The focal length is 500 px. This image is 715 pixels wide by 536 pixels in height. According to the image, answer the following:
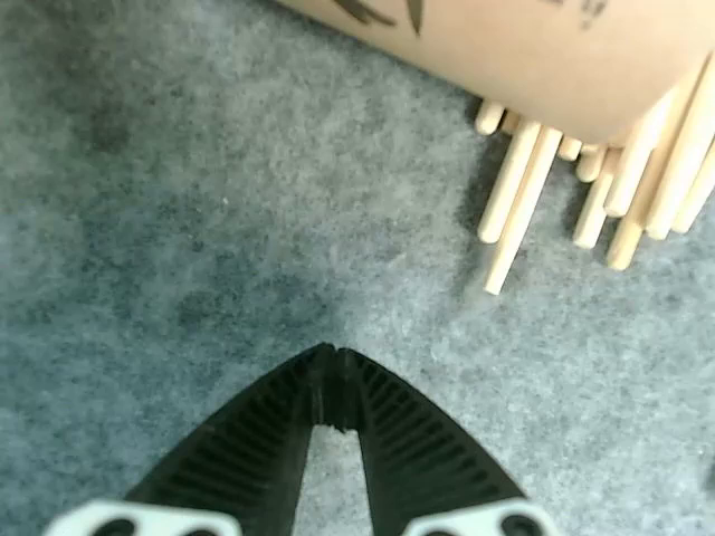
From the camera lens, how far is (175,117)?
12.9 cm

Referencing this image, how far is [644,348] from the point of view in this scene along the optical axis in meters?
0.137

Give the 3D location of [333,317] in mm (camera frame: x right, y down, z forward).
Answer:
(-9, 13, 130)

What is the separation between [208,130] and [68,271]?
1.94 inches

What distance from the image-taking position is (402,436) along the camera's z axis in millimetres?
97

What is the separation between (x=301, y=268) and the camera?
13.0 cm

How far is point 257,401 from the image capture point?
0.103m

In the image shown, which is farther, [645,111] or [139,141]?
[139,141]

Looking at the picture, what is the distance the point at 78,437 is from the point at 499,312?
0.110m

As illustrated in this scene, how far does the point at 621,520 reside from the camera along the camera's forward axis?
0.136 metres

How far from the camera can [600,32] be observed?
0.088 metres

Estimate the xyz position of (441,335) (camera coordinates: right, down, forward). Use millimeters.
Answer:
(19, 18, 132)

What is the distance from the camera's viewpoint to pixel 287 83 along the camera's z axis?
0.433 feet

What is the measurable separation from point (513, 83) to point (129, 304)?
0.340 feet

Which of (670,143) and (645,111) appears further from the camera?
(670,143)

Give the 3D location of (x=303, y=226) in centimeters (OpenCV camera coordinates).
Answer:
(-1.7, -1.1, 13.1)

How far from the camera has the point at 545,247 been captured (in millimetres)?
136

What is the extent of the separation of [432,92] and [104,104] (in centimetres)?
8.4

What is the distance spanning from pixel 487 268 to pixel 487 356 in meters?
0.023

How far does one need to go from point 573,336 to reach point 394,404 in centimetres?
5.9
